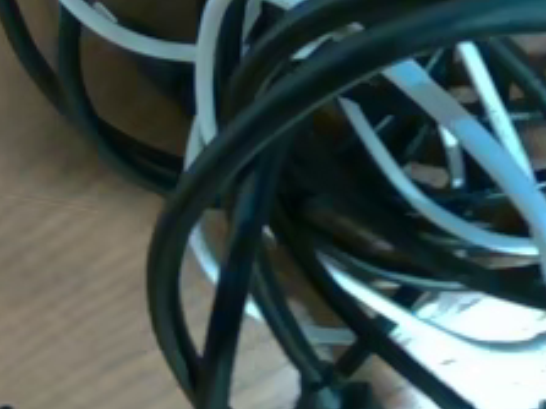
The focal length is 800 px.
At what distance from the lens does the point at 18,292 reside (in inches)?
7.38

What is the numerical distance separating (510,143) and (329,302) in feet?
0.163

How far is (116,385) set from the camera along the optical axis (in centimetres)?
18.8

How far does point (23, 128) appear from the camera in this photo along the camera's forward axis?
0.182 m

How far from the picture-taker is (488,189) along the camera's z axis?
0.161m

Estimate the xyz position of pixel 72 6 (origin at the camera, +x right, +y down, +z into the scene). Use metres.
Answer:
(-0.039, -0.038, 0.151)

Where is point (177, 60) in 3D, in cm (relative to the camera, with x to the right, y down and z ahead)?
(-1.9, -2.8, 15.4)

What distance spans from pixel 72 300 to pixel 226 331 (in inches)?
3.32

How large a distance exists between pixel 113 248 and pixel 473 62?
0.298ft

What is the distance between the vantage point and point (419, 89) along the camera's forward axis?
12.3 cm

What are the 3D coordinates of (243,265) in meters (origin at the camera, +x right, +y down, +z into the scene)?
(-0.004, 0.008, 0.111)

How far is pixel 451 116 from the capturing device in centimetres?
12.4

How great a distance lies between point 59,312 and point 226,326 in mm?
87

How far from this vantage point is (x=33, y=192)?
18.3 centimetres

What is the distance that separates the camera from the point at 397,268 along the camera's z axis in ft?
0.534

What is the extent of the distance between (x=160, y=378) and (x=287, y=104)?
0.382 feet

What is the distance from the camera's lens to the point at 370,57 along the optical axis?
0.079 metres
